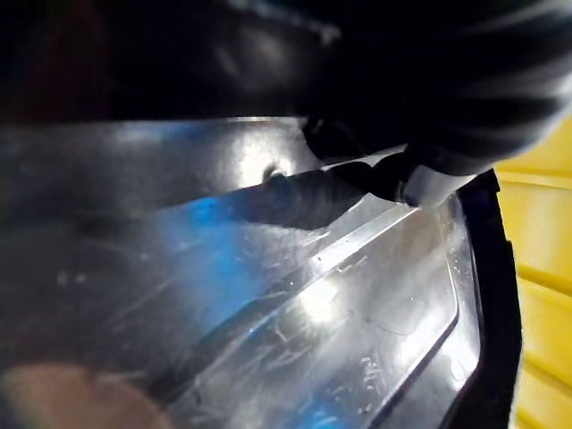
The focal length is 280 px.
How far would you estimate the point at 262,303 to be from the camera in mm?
109

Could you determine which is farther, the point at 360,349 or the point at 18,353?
the point at 360,349

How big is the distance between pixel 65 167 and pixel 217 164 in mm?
39

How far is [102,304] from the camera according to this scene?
7.6 cm

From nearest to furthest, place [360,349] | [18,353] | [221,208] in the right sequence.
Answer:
[18,353], [221,208], [360,349]

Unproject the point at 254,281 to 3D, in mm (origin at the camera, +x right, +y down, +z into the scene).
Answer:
(-15, 20, 108)

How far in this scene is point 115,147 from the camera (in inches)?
2.59

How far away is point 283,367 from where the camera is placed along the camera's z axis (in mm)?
113

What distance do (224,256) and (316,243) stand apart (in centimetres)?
4.3

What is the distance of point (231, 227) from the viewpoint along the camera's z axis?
100mm

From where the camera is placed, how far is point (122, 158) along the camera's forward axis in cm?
6.9

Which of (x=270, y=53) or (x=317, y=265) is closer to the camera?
(x=270, y=53)

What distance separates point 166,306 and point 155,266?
1.3 cm

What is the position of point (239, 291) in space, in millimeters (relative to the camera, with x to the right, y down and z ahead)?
(-19, 23, 103)

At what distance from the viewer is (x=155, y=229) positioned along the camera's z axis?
0.082m

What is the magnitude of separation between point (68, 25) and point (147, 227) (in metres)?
0.048

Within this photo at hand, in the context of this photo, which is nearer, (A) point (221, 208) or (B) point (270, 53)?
(B) point (270, 53)

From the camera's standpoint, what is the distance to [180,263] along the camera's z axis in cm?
8.8

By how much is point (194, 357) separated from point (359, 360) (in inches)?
3.42

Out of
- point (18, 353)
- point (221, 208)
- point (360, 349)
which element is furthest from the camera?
point (360, 349)

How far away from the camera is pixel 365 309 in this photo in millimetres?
146

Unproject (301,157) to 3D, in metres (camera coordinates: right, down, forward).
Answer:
(0.004, -0.030, 0.115)

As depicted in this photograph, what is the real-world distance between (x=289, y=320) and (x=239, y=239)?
40 mm
